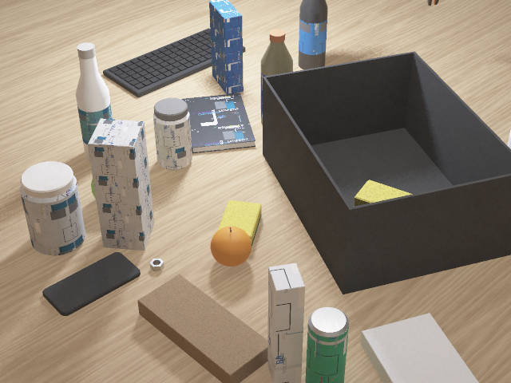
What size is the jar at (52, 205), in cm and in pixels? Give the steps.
Physical size ≈ 15.4 cm
Edges: (43, 162), (63, 254)
Size in the image = √((63 − 43)² + (254 − 162)²) = 94 px
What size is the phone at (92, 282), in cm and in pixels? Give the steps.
Physical size ≈ 14.2 cm
Edges: (52, 304), (130, 262)
Size in the image = √((130 − 52)² + (304 − 262)²) = 89 px
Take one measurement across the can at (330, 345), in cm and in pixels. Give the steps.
Physical size ≈ 5.1 cm
Edges: (307, 344), (346, 346)
Size in the image = √((346 − 307)² + (346 − 344)²) = 39 px
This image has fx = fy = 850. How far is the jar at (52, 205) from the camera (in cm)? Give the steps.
Depth = focal length × physical size / size in the image = 850 × 15.4 / 94 = 139.3 cm
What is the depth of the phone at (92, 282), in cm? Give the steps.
Depth = focal length × physical size / size in the image = 850 × 14.2 / 89 = 135.6 cm
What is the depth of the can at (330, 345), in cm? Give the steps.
Depth = focal length × physical size / size in the image = 850 × 5.1 / 39 = 111.2 cm
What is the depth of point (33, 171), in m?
1.364
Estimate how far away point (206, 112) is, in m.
1.724
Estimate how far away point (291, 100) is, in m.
1.572
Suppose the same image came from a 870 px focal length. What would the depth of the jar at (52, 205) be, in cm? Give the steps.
Depth = focal length × physical size / size in the image = 870 × 15.4 / 94 = 142.5 cm
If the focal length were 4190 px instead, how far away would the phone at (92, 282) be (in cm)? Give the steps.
Depth = focal length × physical size / size in the image = 4190 × 14.2 / 89 = 668.5 cm
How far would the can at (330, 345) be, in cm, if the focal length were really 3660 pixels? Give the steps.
Depth = focal length × physical size / size in the image = 3660 × 5.1 / 39 = 478.6 cm
